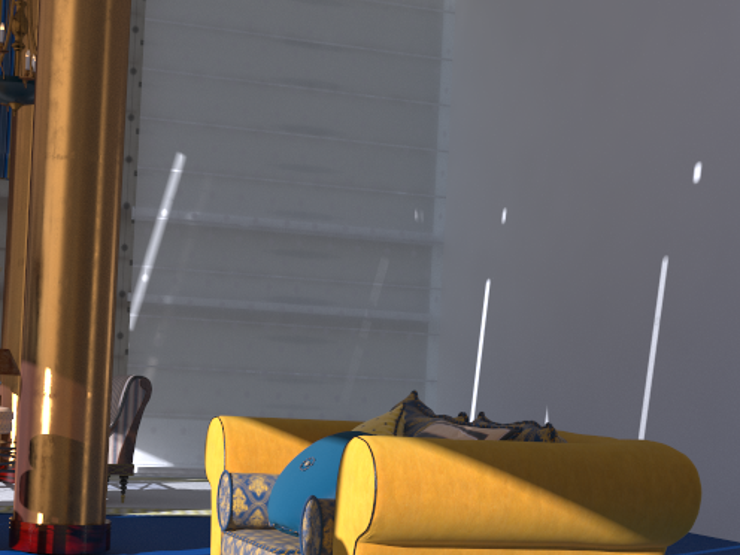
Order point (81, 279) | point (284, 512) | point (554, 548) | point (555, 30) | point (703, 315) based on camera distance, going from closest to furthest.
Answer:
1. point (554, 548)
2. point (284, 512)
3. point (81, 279)
4. point (703, 315)
5. point (555, 30)

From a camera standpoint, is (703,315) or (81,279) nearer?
(81,279)

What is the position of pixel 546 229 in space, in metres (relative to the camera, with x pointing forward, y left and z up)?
(12.60, -1.64, 0.44)

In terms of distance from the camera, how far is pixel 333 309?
1408cm

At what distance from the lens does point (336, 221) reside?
46.4ft

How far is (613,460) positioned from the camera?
3685mm

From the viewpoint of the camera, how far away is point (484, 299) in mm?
13644

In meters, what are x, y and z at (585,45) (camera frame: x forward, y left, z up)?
(12.25, -1.91, 2.06)

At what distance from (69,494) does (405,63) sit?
8.71 metres

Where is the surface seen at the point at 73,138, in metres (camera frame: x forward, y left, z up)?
(6.96, 1.56, 0.74)

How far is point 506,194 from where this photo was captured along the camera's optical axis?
527 inches

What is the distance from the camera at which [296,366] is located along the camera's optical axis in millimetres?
13877

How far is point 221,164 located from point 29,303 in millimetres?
6871

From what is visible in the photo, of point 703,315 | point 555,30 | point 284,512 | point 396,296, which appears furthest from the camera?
point 396,296

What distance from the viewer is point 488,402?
1337cm

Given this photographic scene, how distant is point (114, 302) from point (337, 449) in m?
3.13

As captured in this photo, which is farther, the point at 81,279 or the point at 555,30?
the point at 555,30

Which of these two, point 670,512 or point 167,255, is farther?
point 167,255

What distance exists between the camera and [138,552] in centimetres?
714

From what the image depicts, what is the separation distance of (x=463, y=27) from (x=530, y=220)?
279cm

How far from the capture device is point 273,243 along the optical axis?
45.5 feet

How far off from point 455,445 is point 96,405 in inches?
149

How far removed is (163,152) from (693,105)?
17.6 ft
